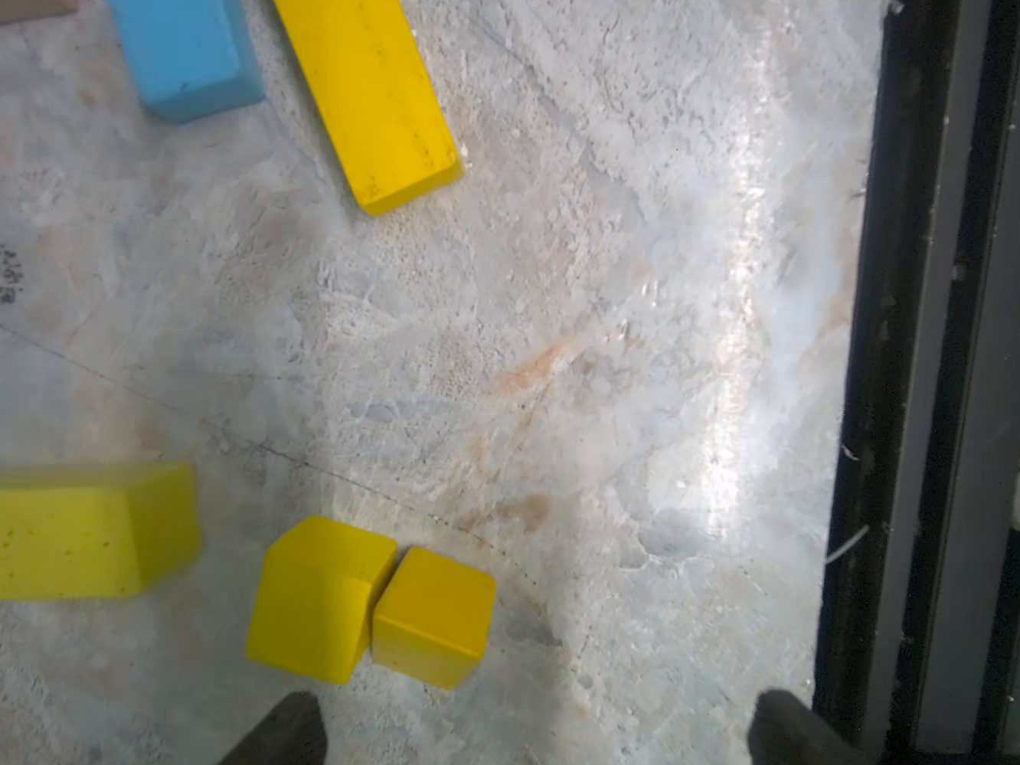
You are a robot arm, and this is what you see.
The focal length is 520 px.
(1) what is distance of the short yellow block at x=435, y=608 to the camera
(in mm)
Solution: 142 millimeters
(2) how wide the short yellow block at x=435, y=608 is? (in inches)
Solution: 1.2 inches
